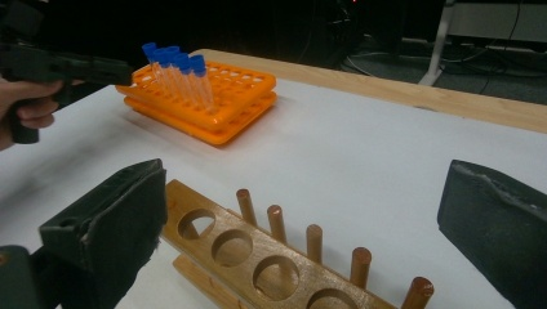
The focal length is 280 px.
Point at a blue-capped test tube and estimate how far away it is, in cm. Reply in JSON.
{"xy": [201, 85], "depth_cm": 30.9}
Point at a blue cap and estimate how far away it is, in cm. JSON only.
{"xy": [196, 59], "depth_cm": 29.0}
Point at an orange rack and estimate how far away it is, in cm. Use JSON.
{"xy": [244, 95], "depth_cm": 35.8}
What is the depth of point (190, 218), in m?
0.18
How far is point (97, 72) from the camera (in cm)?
30.3
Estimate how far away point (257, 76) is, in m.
0.39
